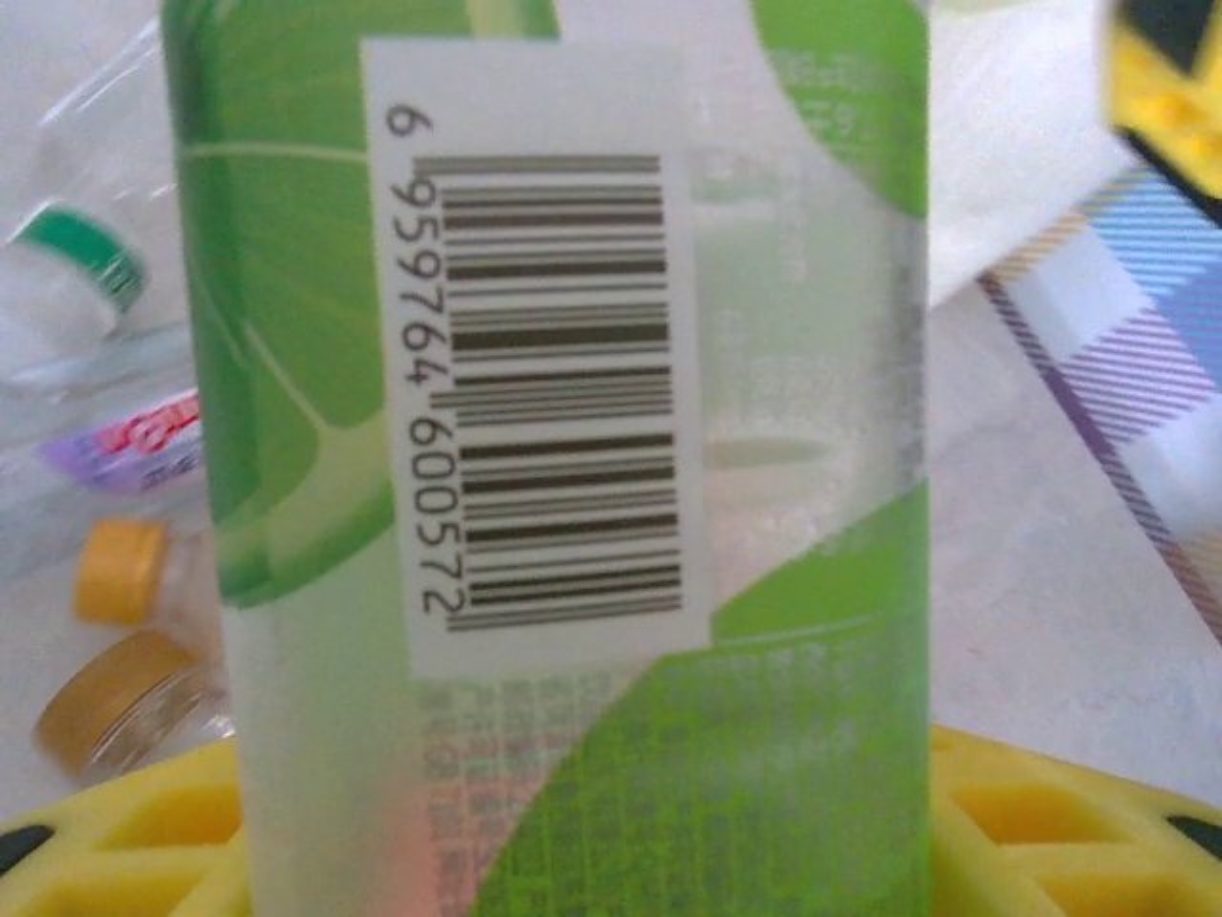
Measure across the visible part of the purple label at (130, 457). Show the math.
True size ≈ 2.2 cm
Endpoints: (117, 421), (144, 492)
Size in pixels = √((144 - 117)² + (492 - 421)²) = 76 px
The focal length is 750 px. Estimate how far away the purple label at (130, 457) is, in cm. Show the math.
Distance from the camera = focal length · true size / size in pixels = 750 · 2.2 / 76 = 21.7 cm
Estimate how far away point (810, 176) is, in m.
0.047
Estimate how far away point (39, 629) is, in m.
0.223
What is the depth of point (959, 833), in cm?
6.1
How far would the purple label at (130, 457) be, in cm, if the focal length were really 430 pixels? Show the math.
Distance from the camera = focal length · true size / size in pixels = 430 · 2.2 / 76 = 12.4 cm
